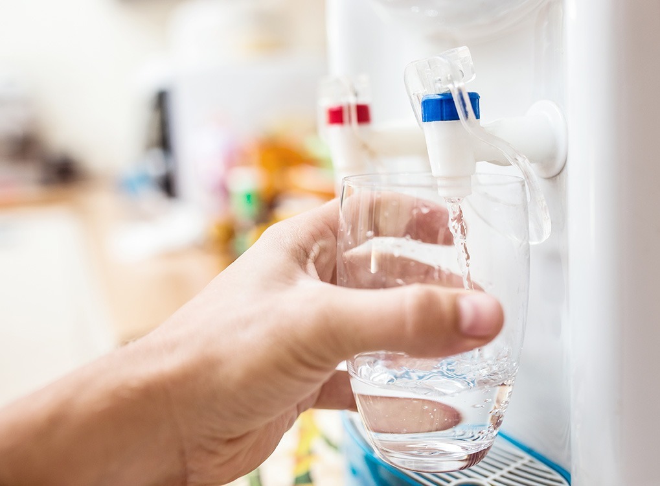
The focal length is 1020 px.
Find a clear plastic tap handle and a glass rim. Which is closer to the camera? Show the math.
Clear plastic tap handle: pixel (454, 83), depth ≈ 33.7 cm
Glass rim: pixel (425, 179), depth ≈ 38.3 cm
Depths: 33.7 < 38.3
Answer: clear plastic tap handle
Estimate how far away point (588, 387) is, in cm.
34.8
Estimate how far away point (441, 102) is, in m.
0.339
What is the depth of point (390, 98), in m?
0.497
